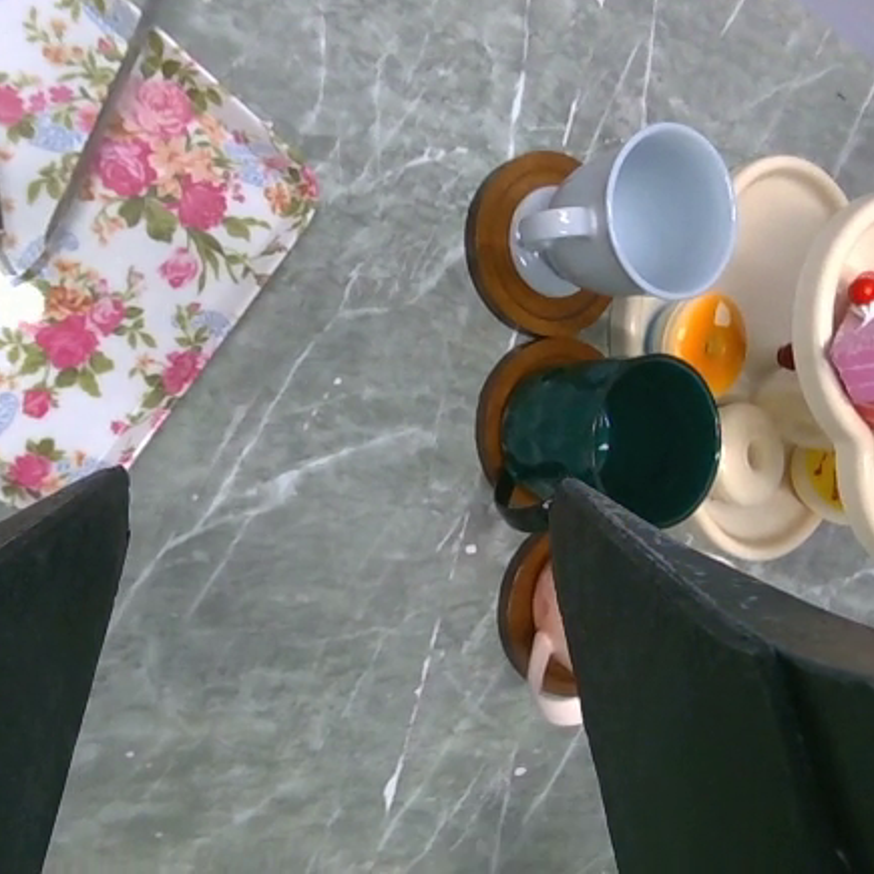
Input: To reach the mug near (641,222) from the image centre, should the gripper move away from or towards the image's left edge?
(A) away from
(B) towards
Output: A
Input: From the camera's own point of view, is the mug toward its right or left?
(A) left
(B) right
Output: B
